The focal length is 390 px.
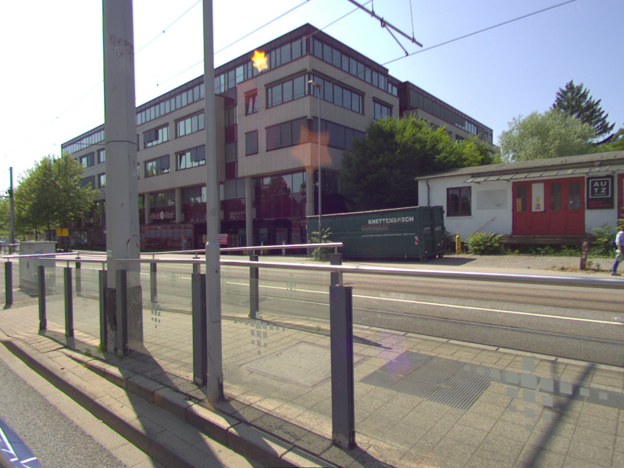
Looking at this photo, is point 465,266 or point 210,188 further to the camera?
point 465,266

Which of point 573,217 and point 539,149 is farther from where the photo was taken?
point 539,149

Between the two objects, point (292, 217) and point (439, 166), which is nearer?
point (439, 166)

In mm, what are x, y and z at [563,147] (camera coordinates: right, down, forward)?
(23641, -7948, 37016)

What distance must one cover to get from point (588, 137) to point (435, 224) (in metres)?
29.4

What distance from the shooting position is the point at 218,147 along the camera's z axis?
2950 mm

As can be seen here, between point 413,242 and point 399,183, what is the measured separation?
10.6m

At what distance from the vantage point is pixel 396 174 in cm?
2445

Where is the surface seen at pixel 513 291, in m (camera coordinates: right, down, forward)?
(4.65, 1.30, 9.07)

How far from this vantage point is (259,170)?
33490 millimetres

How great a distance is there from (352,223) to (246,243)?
56.6 feet

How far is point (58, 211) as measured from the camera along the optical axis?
4908 cm

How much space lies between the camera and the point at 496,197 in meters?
20.6

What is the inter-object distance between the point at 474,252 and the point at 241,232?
26126 millimetres

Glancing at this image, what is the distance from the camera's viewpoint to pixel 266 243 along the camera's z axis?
37.7 meters

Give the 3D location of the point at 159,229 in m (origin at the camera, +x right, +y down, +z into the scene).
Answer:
(-17.20, -0.51, 43.59)

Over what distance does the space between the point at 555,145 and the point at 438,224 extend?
25644mm

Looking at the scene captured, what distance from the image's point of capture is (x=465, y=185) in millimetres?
21594

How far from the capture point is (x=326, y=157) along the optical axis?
31116 mm

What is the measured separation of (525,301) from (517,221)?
13768 mm

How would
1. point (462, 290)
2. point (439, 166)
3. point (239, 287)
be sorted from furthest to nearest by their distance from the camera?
point (439, 166), point (239, 287), point (462, 290)

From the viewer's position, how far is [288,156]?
3117cm

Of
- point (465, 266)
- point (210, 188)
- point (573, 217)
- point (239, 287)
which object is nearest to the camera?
point (210, 188)
